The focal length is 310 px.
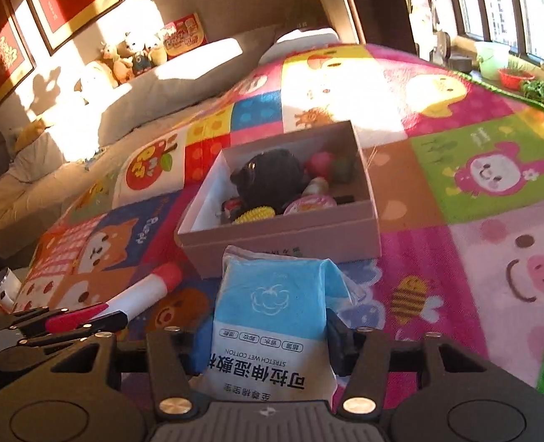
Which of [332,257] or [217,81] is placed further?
[217,81]

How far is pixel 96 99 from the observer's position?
163.0cm

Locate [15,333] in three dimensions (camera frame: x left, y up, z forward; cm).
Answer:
(19.7, -8.3, 16.6)

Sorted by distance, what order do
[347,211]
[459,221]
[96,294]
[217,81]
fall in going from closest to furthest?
[347,211] < [459,221] < [96,294] < [217,81]

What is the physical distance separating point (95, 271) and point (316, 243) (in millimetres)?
364

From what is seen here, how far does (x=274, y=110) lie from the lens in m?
0.55

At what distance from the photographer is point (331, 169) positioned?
0.39 m

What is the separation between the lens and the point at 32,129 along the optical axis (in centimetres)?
170.0

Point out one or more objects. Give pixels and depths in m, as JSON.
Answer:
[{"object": "blue-white wipes pack", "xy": [270, 322], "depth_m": 0.112}, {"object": "open cardboard box", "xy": [284, 239], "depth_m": 0.290}]

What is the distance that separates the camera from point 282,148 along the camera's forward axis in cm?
43.5

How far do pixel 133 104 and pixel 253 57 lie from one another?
0.71 meters

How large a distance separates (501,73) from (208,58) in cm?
220.0

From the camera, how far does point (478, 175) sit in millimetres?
323

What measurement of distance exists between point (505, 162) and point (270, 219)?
31.0cm

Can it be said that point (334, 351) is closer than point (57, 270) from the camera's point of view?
Yes

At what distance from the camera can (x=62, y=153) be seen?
176.3 cm

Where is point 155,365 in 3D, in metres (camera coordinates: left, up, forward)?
(0.029, -0.036, 0.068)

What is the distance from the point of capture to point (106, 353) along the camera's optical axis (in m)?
0.07
